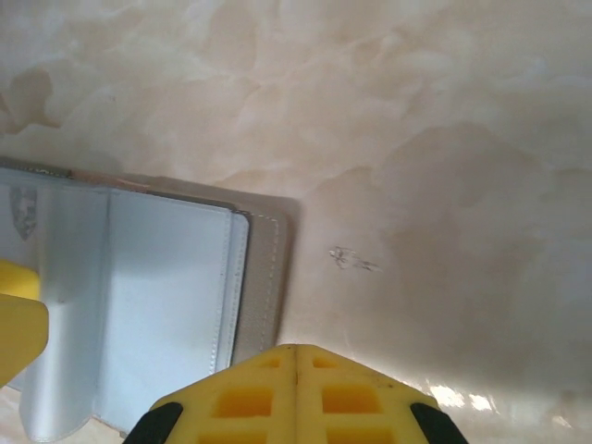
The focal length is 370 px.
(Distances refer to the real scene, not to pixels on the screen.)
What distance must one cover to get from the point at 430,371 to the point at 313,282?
1.84 inches

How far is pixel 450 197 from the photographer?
0.361 ft

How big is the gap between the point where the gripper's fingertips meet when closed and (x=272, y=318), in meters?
0.03

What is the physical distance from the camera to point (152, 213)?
13.4 centimetres

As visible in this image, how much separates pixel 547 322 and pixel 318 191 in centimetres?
7.8

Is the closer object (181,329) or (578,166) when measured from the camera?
(578,166)

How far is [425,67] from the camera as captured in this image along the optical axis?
0.361ft

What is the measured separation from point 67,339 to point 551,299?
16.1cm

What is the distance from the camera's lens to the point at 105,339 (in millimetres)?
144

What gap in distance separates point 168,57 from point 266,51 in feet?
0.13

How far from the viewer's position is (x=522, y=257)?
4.13 inches

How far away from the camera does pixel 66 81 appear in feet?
0.50

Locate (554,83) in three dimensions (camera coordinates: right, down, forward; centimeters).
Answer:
(7.2, -4.0, 10.0)

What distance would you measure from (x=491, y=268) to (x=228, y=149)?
95 millimetres

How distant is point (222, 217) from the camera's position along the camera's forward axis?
0.409 feet

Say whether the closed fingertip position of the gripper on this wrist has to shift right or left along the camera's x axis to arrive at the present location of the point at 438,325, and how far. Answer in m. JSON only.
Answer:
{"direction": "right", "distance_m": 0.044}

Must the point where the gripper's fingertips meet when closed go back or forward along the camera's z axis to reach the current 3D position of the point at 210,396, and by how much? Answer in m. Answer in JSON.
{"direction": "back", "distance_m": 0.026}

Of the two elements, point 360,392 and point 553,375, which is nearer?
point 360,392

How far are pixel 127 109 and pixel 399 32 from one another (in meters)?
0.11

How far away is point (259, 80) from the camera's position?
0.13 m

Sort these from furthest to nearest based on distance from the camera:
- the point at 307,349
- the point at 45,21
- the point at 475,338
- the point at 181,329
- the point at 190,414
the point at 45,21 → the point at 181,329 → the point at 475,338 → the point at 307,349 → the point at 190,414

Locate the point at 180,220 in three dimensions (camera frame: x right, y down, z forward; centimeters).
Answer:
(-4.1, -0.2, 13.0)

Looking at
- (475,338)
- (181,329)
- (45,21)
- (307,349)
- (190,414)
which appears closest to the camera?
(190,414)

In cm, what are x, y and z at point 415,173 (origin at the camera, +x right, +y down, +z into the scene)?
(3.7, -1.6, 11.3)

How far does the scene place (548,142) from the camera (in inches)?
3.99

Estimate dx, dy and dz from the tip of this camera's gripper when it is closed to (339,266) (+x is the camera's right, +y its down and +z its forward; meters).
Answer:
(0.014, -0.022, 0.029)
